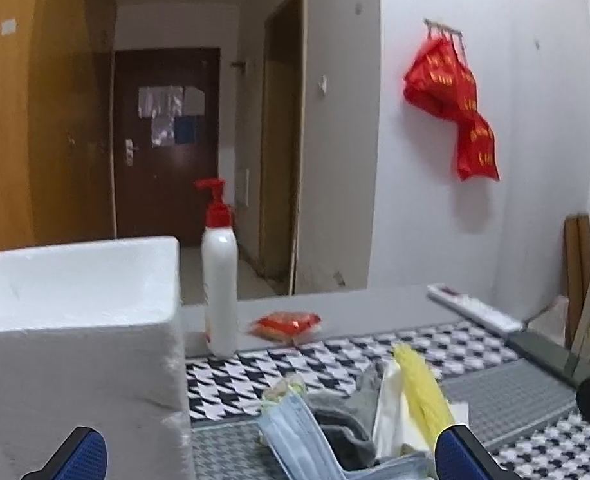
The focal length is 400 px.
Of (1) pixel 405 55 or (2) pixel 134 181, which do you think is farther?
(2) pixel 134 181

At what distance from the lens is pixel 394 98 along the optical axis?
1.440 meters

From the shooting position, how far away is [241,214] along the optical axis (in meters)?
3.669

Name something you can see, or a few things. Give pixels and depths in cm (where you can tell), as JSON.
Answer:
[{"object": "grey sock", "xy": [349, 420], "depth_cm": 28.3}, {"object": "yellow foam net sleeve", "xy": [424, 400]}, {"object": "red packet", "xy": [286, 325], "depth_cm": 48.6}, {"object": "white pump bottle", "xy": [221, 281], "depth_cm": 41.7}, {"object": "open white foam box", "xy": [56, 381], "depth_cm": 14.9}]

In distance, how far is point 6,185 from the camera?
3.726 feet

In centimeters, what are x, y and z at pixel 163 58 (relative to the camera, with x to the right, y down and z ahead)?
(-124.0, -183.4, 347.7)

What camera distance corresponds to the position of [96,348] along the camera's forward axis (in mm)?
153

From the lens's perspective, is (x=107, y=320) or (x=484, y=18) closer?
(x=107, y=320)

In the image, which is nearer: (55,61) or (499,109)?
(55,61)

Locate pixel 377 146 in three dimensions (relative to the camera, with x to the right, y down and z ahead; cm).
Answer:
(31.3, -36.2, 146.8)

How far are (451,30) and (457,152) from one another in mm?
553

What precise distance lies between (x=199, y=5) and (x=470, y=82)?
10.360 ft

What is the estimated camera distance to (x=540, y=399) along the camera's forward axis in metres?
0.365

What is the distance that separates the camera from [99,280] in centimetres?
29.4

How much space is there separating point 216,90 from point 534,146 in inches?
116.42

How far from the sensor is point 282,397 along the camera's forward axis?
285 mm

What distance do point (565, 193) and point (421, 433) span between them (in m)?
2.269

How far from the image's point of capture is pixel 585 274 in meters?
1.951
